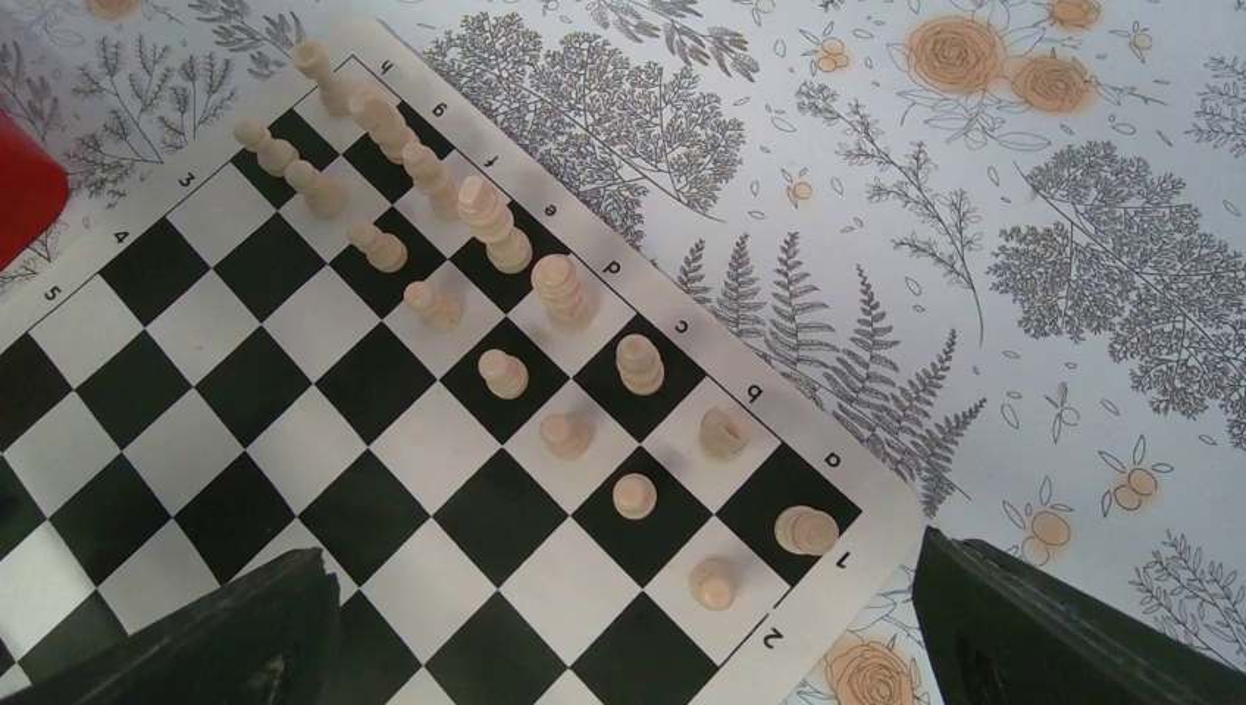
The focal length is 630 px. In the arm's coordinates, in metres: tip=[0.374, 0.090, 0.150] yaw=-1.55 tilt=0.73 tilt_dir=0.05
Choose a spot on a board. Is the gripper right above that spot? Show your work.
Board: at (244, 417)
Spot straight below the gripper: (655, 561)
Offset right in the image ≈ -0.165 m
Offset up in the image ≈ 0.055 m
Image right, in the arm's axes = (cos(yaw), sin(yaw)) = (cos(-1.55), sin(-1.55)) = (0.021, -1.000)
Image up, in the arm's axes = (-sin(yaw), cos(yaw)) = (1.000, 0.021)
Move = offset right × image right + offset up × image up = -0.165 × (0.021, -1.000) + 0.055 × (1.000, 0.021) = (0.052, 0.166) m
New position = tip + move = (0.374, 0.090) + (0.052, 0.166) = (0.426, 0.256) m
Length of the move = √(0.052² + 0.166²) = 0.174 m
Lined up (within 0.02 m)? 0.174 ≥ 0.02, so no
